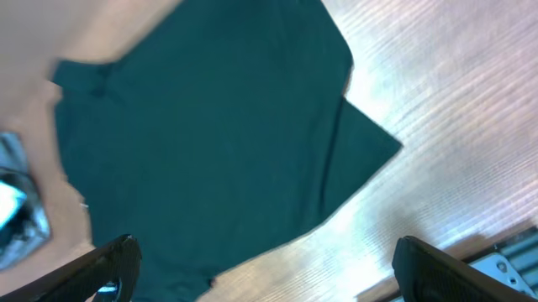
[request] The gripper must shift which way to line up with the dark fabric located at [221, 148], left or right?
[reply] left
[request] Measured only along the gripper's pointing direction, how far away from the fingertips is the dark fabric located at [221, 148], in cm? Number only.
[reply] 34.9
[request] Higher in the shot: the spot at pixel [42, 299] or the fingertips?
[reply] the fingertips
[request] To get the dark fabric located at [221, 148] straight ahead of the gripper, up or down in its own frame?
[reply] down
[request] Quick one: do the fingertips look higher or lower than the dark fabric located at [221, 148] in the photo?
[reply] lower
